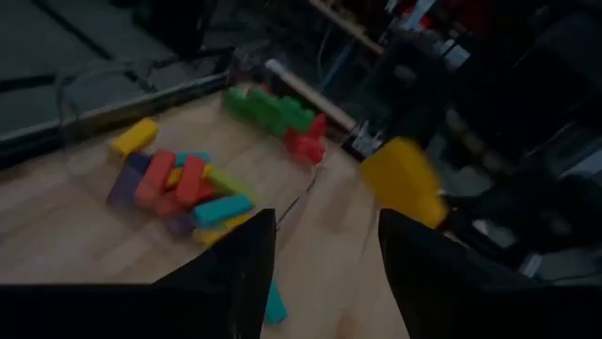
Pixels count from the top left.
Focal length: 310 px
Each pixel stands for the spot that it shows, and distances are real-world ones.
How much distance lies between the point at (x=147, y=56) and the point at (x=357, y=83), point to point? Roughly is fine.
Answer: 175 centimeters
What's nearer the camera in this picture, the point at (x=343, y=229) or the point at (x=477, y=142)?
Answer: the point at (x=477, y=142)
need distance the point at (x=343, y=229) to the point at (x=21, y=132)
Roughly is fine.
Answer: 44 centimeters
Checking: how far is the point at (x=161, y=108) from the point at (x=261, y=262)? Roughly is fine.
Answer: 46 centimeters
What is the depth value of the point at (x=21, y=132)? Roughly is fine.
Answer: 31 centimeters
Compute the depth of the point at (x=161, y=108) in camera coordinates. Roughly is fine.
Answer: 47 centimeters
